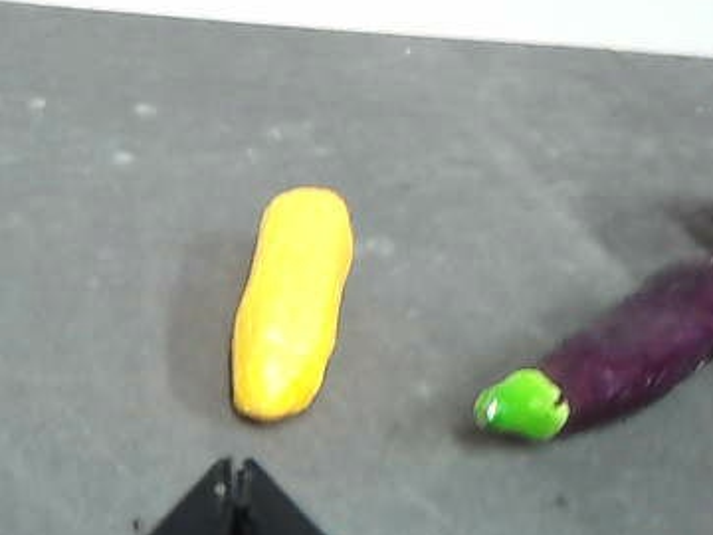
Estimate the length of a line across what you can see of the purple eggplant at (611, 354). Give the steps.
Actual span: about 3.7 cm
Opposite edges: (590, 323), (646, 405)
Apparent span = sqrt((646 - 590)^2 + (405 - 323)^2) = 99 px
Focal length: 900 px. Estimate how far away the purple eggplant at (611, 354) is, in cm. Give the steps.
Depth = focal length * actual span / apparent span = 900 * 3.7 / 99 = 33.6 cm
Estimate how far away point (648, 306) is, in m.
0.36
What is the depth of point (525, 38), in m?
0.77
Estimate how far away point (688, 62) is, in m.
0.79
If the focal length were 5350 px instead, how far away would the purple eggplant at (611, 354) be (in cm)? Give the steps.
Depth = focal length * actual span / apparent span = 5350 * 3.7 / 99 = 199.9 cm
